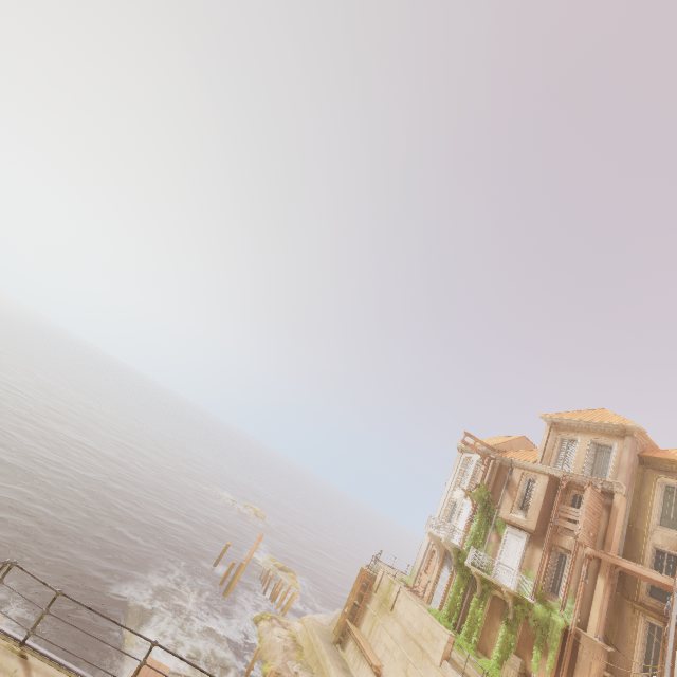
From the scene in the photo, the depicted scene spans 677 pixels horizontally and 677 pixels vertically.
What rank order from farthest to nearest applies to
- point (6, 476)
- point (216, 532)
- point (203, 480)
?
point (203, 480), point (216, 532), point (6, 476)

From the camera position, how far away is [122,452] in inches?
2275

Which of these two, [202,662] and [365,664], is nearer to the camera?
[202,662]

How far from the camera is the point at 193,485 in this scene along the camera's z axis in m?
63.5

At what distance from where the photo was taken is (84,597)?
21.0m

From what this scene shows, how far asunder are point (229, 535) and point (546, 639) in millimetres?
40535

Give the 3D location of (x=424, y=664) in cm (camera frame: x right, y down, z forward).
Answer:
(461, 1744, 1809)

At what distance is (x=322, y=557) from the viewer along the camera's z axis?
6538cm

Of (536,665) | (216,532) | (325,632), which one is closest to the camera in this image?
(536,665)

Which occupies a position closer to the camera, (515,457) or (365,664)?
(365,664)

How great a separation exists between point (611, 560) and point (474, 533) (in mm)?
8906

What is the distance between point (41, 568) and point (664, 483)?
3924 cm

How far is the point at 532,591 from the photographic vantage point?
819 inches

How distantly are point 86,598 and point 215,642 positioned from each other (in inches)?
339

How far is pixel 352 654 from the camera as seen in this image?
884 inches

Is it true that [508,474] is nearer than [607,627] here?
No

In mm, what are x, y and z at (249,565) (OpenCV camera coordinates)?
(-10670, 27085, 40406)

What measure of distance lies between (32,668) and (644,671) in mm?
26360

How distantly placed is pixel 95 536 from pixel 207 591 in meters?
10.6

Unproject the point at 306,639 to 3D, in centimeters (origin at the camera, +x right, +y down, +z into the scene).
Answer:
(-233, 2170, 2441)

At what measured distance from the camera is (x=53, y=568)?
21.9 m

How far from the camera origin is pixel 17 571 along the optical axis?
1997cm

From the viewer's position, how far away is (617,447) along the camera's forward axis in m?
22.1
